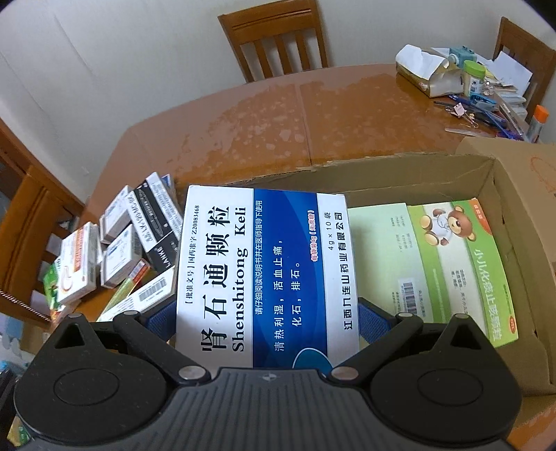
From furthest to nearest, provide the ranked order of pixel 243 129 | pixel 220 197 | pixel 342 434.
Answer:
pixel 243 129
pixel 220 197
pixel 342 434

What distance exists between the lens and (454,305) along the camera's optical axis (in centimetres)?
16.7

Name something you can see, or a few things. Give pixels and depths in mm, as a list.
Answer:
- blue-and-white medicine box [257, 271]: 122 mm
- green boxes [452, 264]: 184 mm

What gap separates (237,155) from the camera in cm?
40.2

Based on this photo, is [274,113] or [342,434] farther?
[274,113]

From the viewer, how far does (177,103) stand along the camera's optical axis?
1126mm

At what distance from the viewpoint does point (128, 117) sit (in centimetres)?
116.9

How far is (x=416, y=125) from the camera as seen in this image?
0.34 meters

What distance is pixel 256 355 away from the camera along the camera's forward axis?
107mm

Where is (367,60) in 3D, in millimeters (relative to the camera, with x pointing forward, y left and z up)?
(897, -438, 798)

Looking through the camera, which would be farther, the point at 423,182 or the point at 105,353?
the point at 423,182

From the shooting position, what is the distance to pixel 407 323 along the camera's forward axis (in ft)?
0.27

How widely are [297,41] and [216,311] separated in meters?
1.11

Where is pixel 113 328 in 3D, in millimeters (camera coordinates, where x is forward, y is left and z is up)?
(80, 58, -33)

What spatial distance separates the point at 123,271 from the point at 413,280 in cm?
33.5

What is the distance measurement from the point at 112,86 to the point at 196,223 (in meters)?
1.39

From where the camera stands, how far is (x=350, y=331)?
0.381 ft
